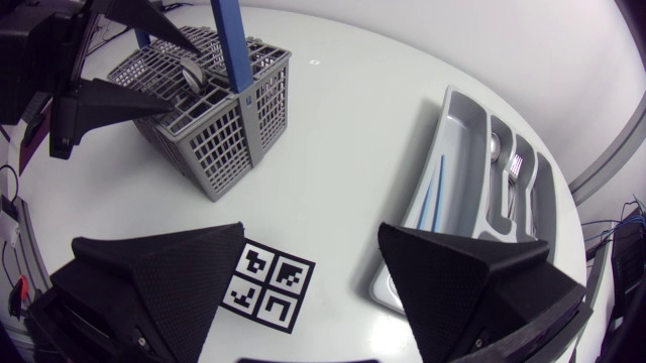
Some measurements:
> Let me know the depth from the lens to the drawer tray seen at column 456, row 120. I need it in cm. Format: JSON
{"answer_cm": 36.0}
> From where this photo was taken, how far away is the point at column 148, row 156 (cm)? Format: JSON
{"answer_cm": 27.1}
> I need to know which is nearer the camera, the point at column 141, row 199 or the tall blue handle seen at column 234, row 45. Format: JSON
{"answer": "tall blue handle seen at column 234, row 45"}
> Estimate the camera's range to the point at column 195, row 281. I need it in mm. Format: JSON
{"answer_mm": 61}
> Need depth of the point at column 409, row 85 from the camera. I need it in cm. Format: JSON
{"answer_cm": 40.8}
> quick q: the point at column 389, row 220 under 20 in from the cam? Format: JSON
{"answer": true}
